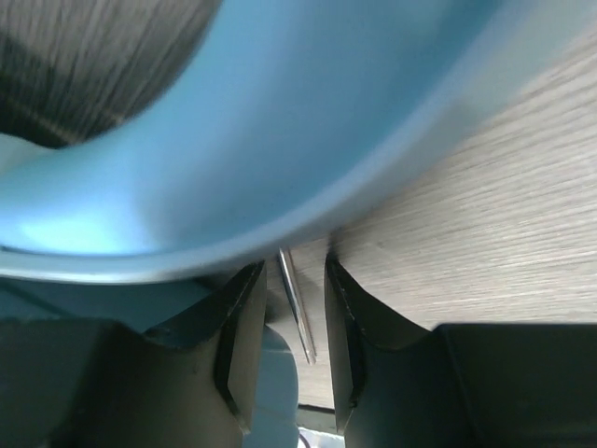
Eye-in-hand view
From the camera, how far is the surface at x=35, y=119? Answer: 128 millimetres
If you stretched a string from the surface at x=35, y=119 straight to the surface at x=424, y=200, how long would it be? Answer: 135 millimetres
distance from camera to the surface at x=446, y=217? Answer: 105 millimetres
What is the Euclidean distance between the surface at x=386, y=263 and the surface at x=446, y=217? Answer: 35 millimetres
